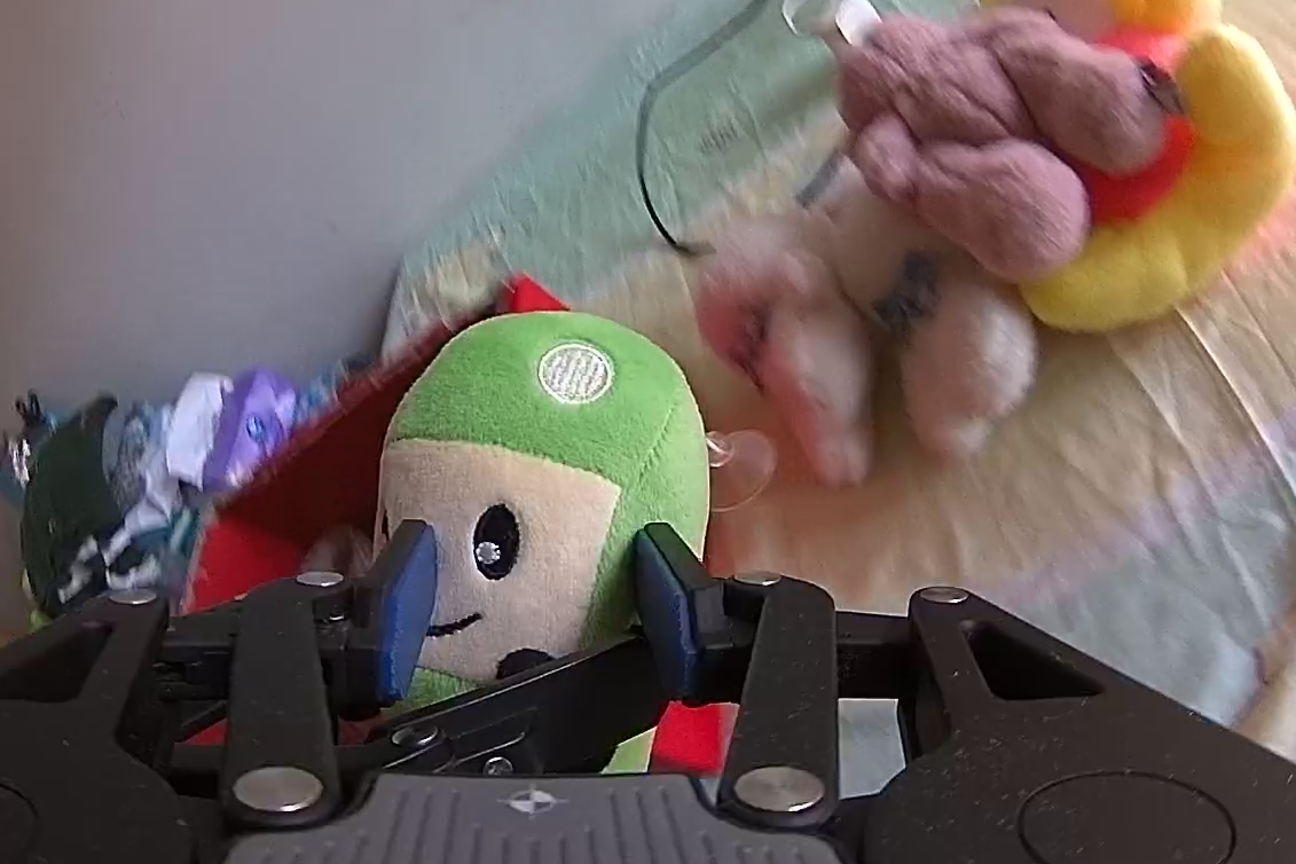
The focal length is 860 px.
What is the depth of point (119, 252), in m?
0.905
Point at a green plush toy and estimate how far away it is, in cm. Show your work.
Position in the image: (542, 437)
Endpoints: (376, 527), (708, 460)
Span in pixels = √((708 − 376)² + (527 − 460)²) = 339 px
True span ≈ 6.3 cm
Distance from the camera = focal length × true span ÷ span in pixels = 860 × 6.3 ÷ 339 = 16.0 cm
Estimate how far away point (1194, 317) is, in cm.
25.3
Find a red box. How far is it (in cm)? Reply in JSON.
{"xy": [301, 482], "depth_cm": 49.8}
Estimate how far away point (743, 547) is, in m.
0.371
